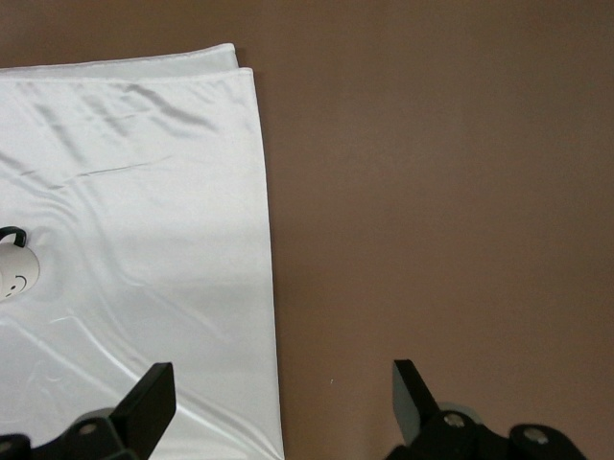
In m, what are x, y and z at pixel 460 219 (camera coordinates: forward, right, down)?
(0.607, 0.247, -0.019)

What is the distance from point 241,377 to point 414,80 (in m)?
0.573

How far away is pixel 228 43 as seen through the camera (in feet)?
1.871

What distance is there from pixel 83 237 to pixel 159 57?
32.0 cm

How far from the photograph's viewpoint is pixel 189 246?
617 millimetres

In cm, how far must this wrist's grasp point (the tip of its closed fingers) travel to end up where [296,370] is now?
51.4

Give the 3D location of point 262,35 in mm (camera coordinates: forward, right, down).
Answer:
(573, -73, -304)

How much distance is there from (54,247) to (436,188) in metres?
0.644

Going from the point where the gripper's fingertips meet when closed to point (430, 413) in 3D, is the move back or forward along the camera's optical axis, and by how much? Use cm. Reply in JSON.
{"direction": "back", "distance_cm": 5.1}

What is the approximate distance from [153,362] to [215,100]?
0.458 m

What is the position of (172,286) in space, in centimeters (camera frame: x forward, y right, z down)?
(62.6, -23.1, 9.2)

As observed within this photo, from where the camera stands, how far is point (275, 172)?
60.1cm

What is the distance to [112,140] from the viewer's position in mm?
595

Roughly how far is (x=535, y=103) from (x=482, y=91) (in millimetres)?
88

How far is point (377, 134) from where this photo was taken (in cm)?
59.1

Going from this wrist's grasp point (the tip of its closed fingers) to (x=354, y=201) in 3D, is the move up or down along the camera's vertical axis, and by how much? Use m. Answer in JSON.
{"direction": "up", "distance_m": 0.108}

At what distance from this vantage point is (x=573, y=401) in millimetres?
644

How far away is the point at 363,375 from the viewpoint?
644mm

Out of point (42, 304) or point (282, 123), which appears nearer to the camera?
point (282, 123)

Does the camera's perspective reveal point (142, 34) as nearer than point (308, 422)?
Yes

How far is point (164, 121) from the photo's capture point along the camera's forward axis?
591mm

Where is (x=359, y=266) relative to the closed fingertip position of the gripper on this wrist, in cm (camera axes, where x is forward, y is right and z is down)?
(45.5, 9.4, -0.1)

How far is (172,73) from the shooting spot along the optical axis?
58.0 centimetres

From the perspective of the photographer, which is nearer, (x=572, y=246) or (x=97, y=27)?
(x=97, y=27)

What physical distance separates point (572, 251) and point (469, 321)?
204mm
